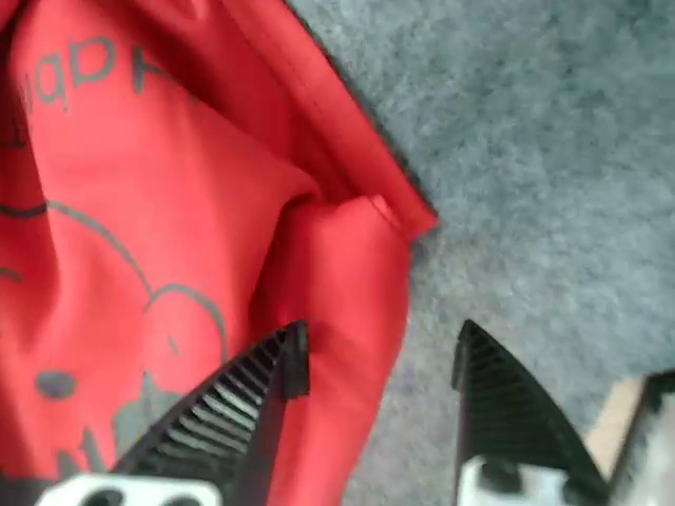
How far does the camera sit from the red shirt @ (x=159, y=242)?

11.3 cm

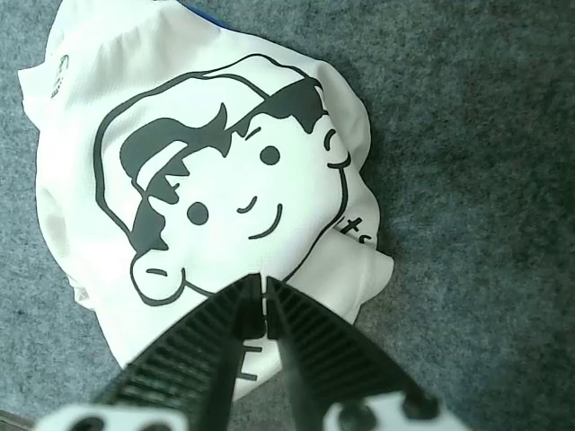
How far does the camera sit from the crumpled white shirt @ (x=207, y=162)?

19.5 cm

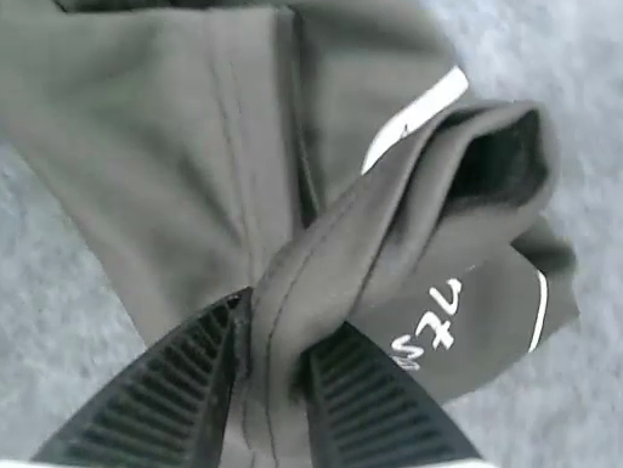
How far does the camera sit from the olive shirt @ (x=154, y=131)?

16.2 cm

